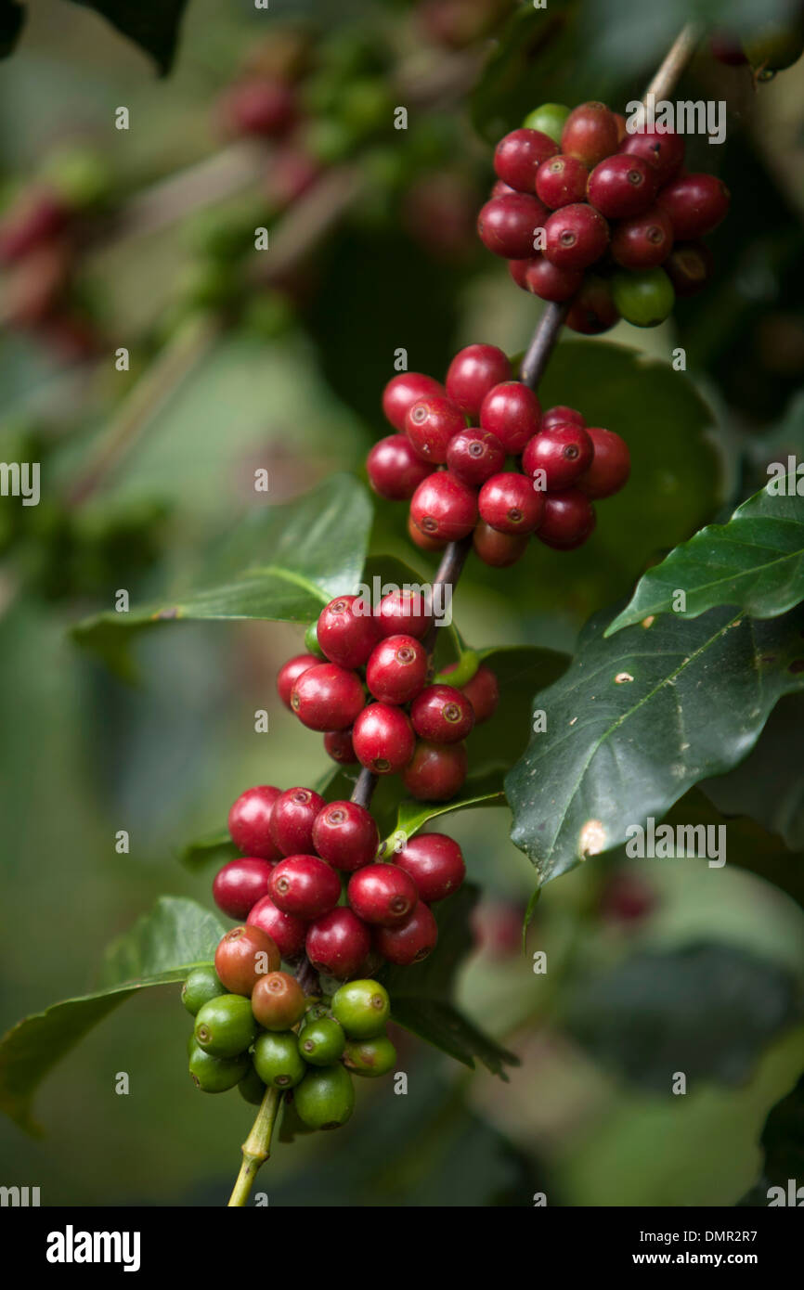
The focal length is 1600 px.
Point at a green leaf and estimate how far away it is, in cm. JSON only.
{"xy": [261, 571], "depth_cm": 36.5}
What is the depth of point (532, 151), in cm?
32.2
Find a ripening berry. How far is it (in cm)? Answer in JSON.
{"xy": [512, 414], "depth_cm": 31.0}
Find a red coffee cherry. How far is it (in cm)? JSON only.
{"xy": [254, 822], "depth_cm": 31.3}
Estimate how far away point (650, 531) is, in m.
0.41
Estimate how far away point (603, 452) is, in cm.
31.9
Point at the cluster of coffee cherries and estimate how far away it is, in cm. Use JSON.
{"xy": [478, 456], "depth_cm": 30.8}
